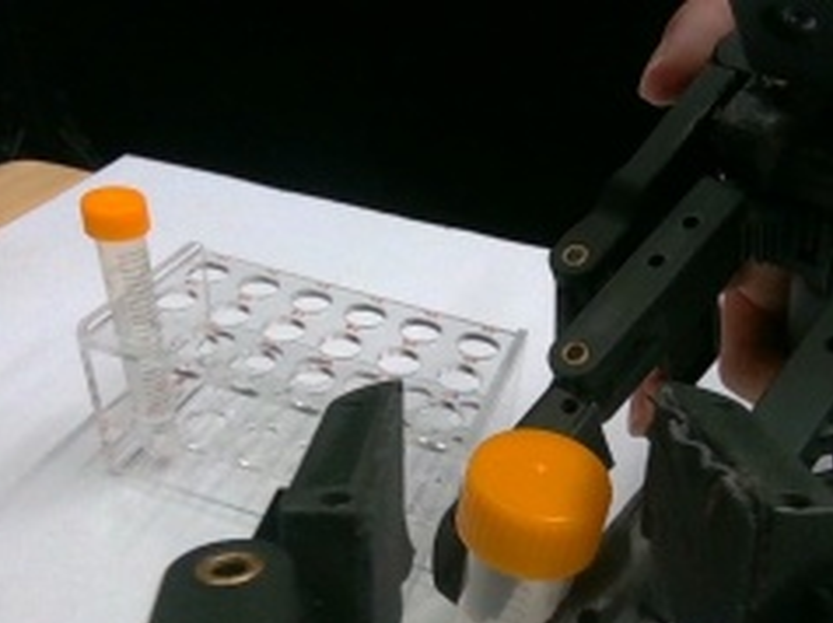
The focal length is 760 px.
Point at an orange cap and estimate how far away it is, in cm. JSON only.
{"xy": [537, 491], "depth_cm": 10.6}
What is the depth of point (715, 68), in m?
0.16
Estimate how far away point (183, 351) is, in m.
0.28
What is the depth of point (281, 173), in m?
1.21
